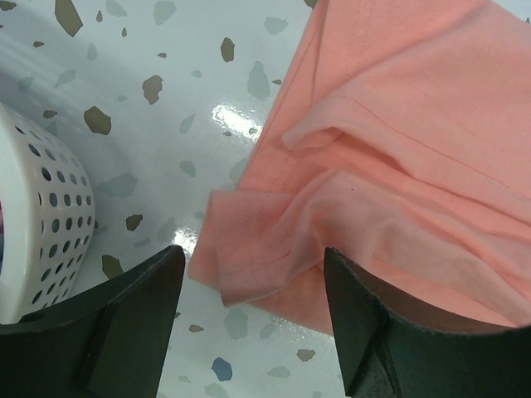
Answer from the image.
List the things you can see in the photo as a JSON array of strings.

["salmon-pink fabric", "white basket with holes", "white speckled surface", "black gripper fingers"]

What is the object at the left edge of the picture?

It is a white basket with rows of small holes in its side.

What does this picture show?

A piece of salmon-pink fabric lies crumpled on a white speckled surface next to a white basket with holes, with two black gripper fingers at the bottom edge.

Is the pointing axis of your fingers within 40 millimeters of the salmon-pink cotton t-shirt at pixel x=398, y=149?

no

